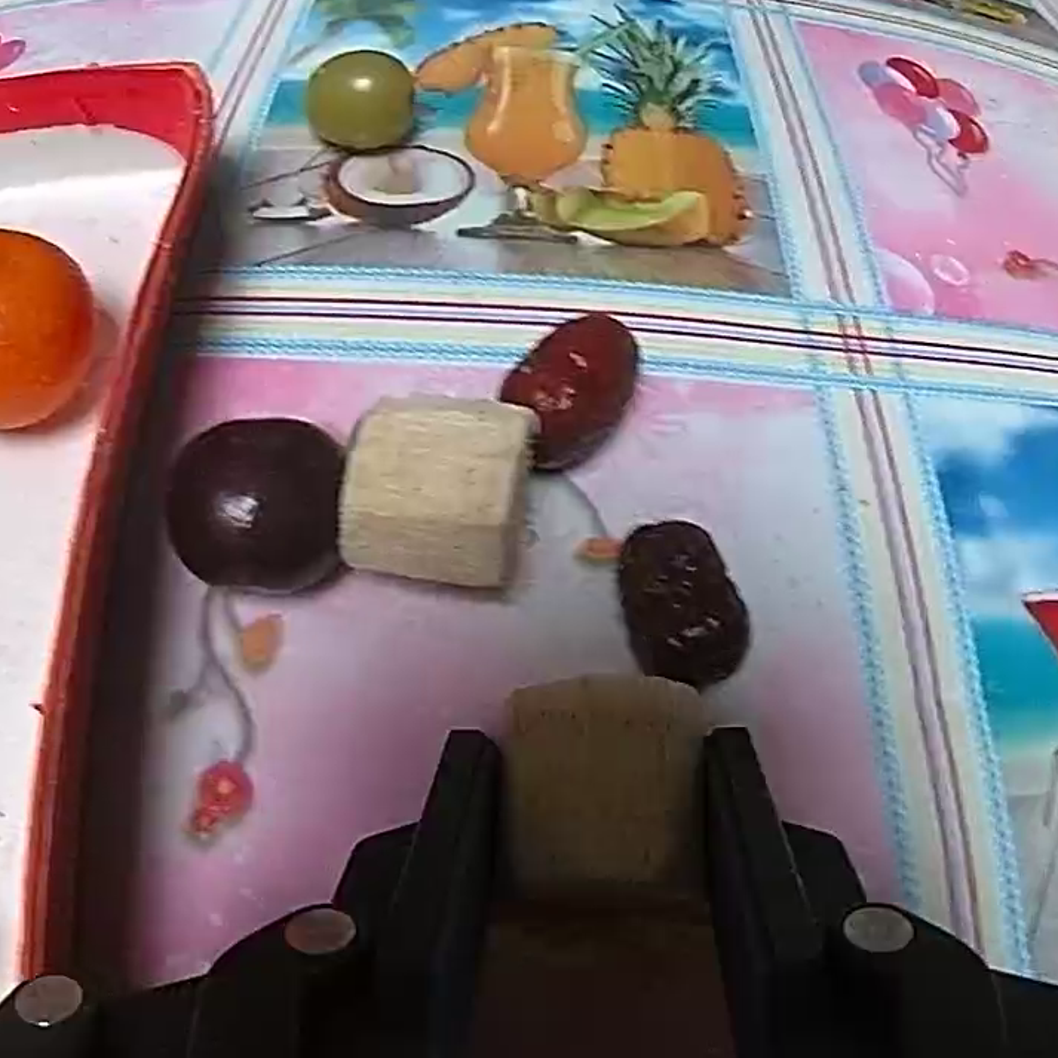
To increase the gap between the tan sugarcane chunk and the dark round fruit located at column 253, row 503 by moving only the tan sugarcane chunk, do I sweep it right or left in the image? Right.
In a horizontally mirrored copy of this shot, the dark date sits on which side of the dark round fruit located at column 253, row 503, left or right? Left.
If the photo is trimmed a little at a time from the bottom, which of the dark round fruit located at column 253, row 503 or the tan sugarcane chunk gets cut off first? The tan sugarcane chunk.
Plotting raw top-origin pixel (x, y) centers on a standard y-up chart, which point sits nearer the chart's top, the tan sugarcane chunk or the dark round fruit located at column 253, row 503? The tan sugarcane chunk.
